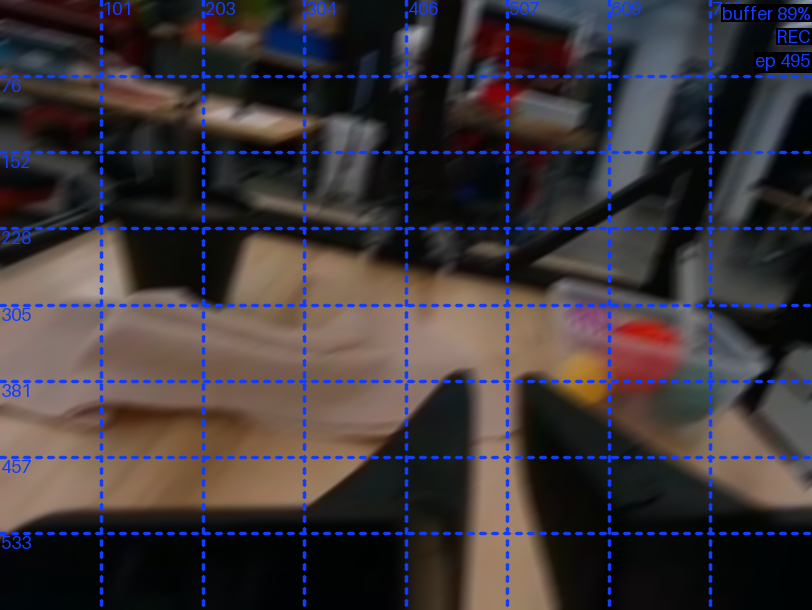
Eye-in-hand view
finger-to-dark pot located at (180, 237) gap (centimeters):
40.4
